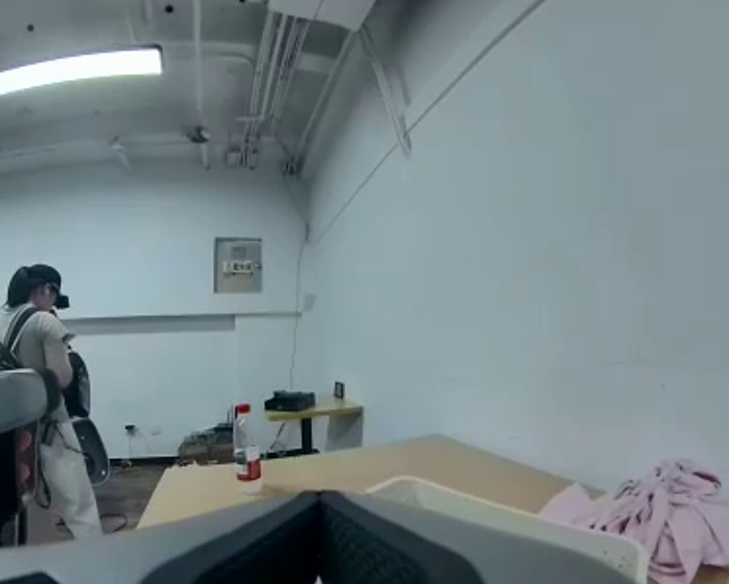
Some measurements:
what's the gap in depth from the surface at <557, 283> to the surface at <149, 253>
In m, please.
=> 1.64
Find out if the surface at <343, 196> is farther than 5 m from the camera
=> no
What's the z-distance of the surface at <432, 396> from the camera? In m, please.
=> 1.24
